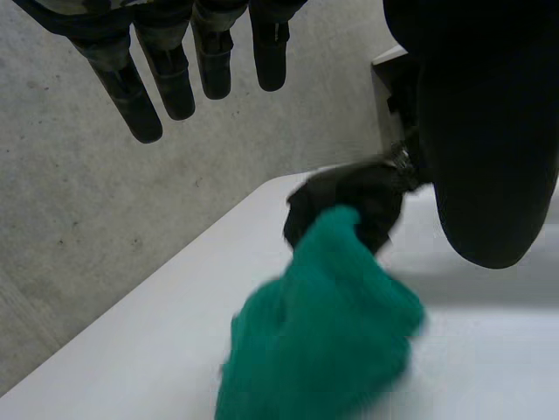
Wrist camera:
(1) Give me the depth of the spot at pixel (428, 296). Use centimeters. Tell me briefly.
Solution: The spot at pixel (428, 296) has a depth from the camera of 36cm.
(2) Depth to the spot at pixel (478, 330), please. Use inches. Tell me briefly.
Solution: The spot at pixel (478, 330) appears at a camera distance of 12in.
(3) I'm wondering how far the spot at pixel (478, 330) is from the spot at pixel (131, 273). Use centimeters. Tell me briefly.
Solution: The straight-line distance between the spot at pixel (131, 273) and the spot at pixel (478, 330) is 61cm.
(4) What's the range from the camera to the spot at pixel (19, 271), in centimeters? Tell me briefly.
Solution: The camera sees the spot at pixel (19, 271) at a depth of 54cm.
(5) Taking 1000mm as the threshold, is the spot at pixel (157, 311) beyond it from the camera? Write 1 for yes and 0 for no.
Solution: 0
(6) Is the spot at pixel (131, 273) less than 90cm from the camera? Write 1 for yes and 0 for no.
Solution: 1
